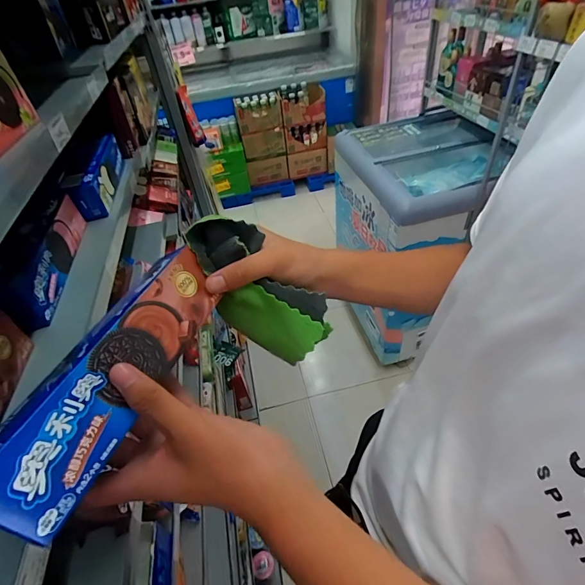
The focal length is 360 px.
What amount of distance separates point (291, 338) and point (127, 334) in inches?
5.82

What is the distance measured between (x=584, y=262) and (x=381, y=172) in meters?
1.25

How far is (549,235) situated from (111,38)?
35.40 inches

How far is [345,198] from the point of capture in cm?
161.6

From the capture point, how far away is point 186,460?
22.7 cm

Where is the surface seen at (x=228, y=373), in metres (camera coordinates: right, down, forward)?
(-0.232, 0.291, 1.295)

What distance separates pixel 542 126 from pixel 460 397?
20.8 centimetres

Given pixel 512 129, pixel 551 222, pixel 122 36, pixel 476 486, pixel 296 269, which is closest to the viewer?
pixel 551 222

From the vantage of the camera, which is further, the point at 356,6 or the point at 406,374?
the point at 356,6

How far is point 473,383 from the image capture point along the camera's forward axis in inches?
9.83

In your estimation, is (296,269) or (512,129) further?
(512,129)

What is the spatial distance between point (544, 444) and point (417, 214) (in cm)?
103.2

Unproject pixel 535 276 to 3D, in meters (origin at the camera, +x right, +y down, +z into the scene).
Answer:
(0.142, -0.010, 0.210)

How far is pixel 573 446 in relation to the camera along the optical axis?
0.543 ft

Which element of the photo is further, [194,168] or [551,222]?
[194,168]

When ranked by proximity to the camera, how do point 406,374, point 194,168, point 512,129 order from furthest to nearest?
point 406,374
point 194,168
point 512,129

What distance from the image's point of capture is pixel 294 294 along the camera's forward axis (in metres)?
0.33

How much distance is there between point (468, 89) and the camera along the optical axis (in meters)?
1.21

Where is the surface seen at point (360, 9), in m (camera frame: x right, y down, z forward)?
(0.431, -1.802, 2.294)

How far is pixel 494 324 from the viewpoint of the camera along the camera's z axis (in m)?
0.23

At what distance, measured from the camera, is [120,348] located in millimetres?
248

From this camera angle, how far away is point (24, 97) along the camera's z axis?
0.41 m

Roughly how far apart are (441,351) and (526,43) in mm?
899
